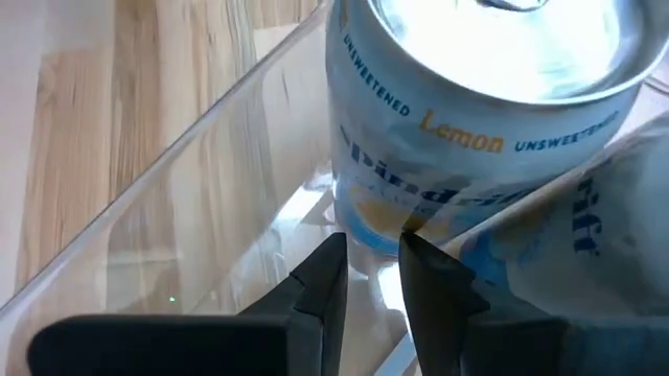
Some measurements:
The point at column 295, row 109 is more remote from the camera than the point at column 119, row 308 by 4 centimeters.
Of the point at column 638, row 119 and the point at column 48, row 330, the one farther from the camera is the point at column 638, row 119.
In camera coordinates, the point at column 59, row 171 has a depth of 18 centimeters.
